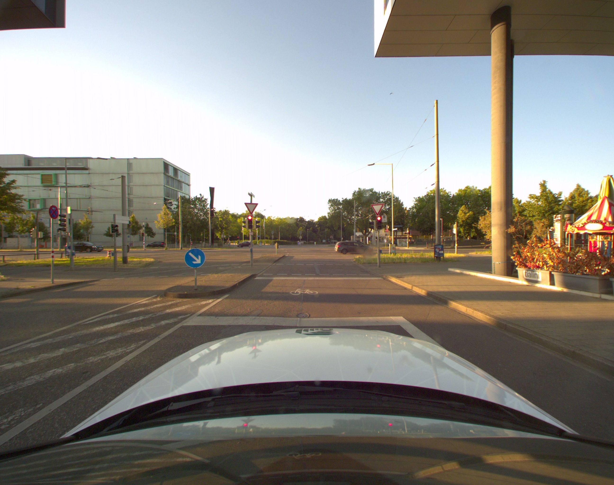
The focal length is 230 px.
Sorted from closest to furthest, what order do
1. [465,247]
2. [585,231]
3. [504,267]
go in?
[585,231] < [504,267] < [465,247]

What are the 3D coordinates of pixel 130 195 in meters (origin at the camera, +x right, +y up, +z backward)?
(-54.03, 13.41, -68.73)

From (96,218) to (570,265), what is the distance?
94.9 meters

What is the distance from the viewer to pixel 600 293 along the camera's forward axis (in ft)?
18.2

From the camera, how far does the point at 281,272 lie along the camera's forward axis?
39.0ft

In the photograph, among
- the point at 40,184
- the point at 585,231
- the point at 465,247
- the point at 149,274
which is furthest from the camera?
the point at 40,184

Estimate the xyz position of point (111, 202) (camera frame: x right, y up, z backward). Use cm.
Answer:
(-5965, 1145, -6872)

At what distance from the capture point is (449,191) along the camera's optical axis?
6757cm

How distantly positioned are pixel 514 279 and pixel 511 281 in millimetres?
98

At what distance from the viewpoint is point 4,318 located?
511 centimetres

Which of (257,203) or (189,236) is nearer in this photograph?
(257,203)

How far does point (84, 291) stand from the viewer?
8.11 metres

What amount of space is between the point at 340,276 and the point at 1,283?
14156 millimetres

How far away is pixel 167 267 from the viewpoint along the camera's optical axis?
15.9 metres

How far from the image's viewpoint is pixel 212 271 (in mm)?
12392

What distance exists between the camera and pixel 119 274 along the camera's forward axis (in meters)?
13.2

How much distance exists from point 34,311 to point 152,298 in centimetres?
249

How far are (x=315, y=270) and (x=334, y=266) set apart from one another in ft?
8.36

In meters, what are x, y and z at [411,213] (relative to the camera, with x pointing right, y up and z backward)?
(30.15, 8.07, -69.05)

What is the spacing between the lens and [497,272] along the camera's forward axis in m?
9.37

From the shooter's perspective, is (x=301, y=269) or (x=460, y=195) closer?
(x=301, y=269)

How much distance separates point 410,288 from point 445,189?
72.4 meters

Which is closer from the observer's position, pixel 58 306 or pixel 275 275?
pixel 58 306
